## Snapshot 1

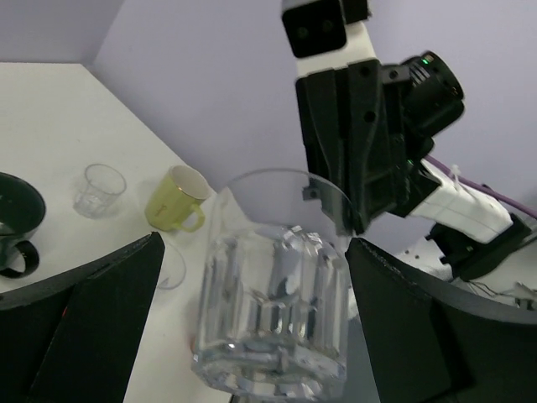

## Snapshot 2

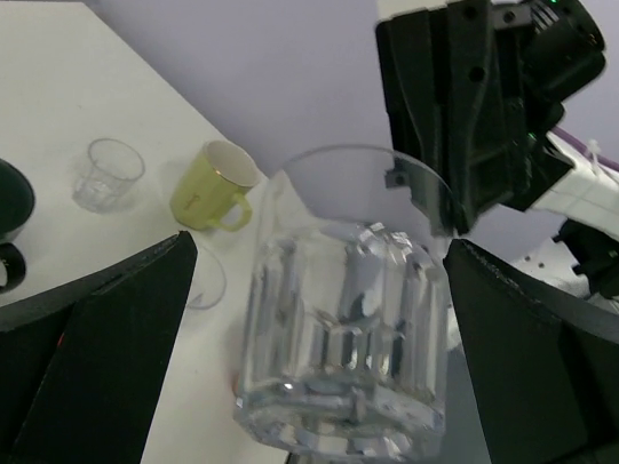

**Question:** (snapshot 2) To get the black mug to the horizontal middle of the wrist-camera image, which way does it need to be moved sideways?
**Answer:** right

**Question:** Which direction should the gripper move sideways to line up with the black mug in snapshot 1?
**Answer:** left

